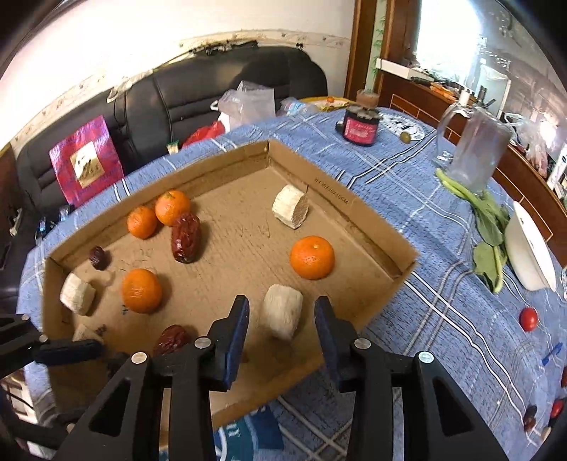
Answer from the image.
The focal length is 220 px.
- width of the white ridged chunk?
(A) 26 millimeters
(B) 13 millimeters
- A
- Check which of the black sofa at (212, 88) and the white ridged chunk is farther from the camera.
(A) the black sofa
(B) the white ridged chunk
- A
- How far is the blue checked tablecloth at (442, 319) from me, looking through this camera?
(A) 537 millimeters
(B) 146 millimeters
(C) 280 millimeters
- B
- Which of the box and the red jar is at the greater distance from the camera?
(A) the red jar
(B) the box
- A
